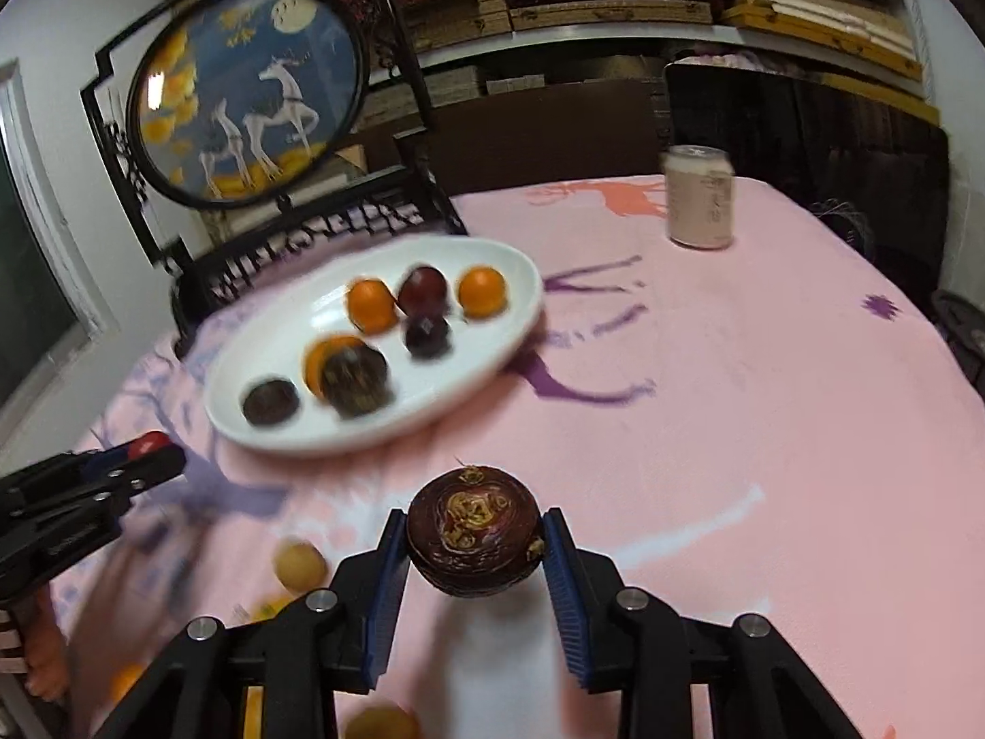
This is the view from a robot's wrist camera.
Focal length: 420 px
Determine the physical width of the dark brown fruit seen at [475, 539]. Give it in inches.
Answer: The dark brown fruit seen at [475, 539]: about 1.5 in.
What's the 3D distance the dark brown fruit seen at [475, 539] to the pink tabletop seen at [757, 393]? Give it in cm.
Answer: 17.8 cm
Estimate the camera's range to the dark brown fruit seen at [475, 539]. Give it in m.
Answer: I'd estimate 0.109 m.
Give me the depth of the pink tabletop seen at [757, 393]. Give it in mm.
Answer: The camera is 190 mm from the pink tabletop seen at [757, 393].
